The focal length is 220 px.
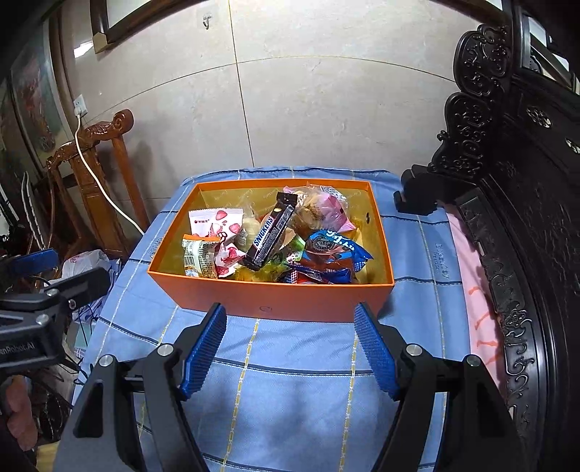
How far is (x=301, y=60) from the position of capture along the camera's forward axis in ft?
1.121

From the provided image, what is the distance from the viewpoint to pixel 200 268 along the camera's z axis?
0.935ft

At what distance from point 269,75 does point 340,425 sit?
63.6cm

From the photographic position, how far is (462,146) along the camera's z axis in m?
0.325

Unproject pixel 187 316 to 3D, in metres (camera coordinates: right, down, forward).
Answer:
(-0.179, 0.121, 0.347)

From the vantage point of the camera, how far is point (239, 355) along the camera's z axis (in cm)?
30.4

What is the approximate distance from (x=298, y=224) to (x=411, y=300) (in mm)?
233

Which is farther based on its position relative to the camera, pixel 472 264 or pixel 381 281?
pixel 472 264

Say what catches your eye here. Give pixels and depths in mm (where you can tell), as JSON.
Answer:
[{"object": "orange box", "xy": [276, 307], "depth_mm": 297}, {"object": "carved brown wooden chair", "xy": [94, 203]}]

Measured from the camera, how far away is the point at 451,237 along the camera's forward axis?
1.337 ft

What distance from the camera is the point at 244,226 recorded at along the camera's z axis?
1.096ft

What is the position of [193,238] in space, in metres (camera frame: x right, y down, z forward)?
(-0.139, -0.012, 0.297)

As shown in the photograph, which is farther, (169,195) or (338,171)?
(169,195)

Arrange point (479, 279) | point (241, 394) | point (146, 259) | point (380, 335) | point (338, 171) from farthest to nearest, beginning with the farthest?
1. point (338, 171)
2. point (146, 259)
3. point (479, 279)
4. point (241, 394)
5. point (380, 335)

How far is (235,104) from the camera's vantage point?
0.438 metres

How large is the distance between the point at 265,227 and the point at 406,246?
299 millimetres

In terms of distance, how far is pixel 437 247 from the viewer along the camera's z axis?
1.325ft

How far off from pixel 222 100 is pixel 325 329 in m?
0.532
